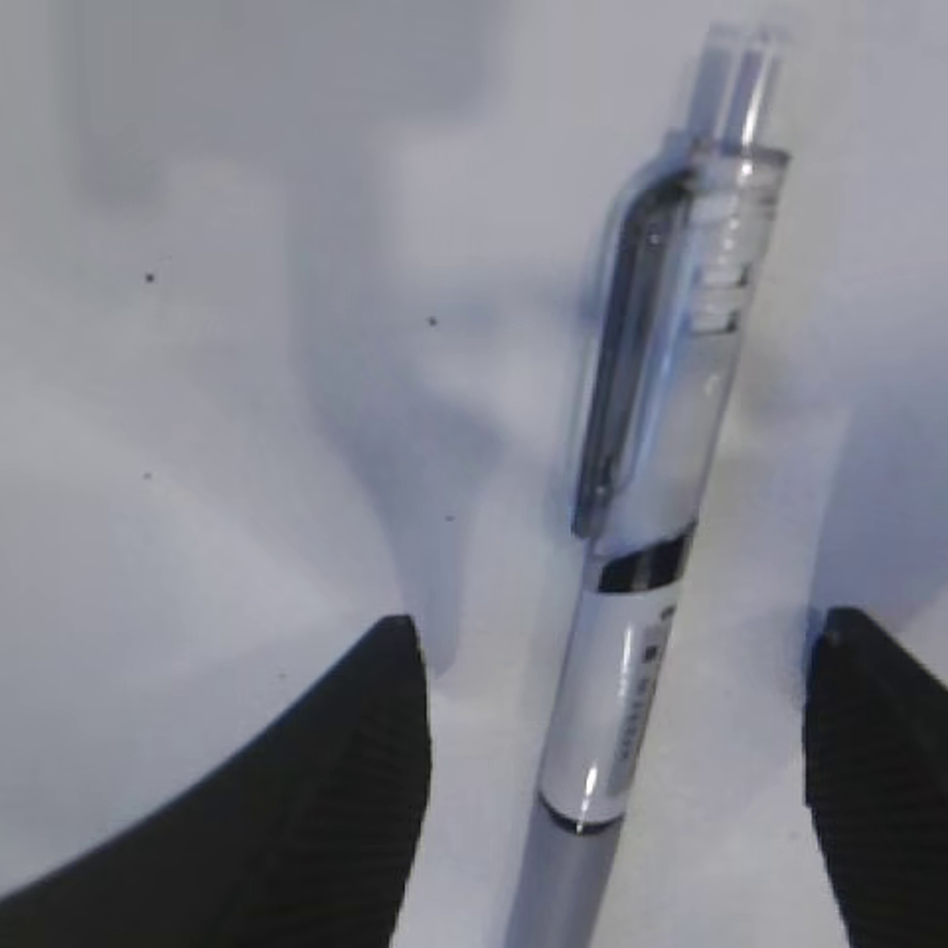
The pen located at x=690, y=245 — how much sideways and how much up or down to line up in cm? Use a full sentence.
Centering the claw on the pen means moving it 0.9 cm to the right and 4.9 cm up.
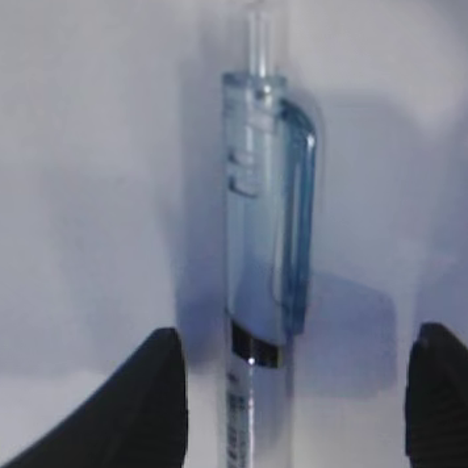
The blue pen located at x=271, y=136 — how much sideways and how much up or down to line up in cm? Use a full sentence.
Centering the claw on the blue pen means moving it 0.3 cm to the left and 4.0 cm up.
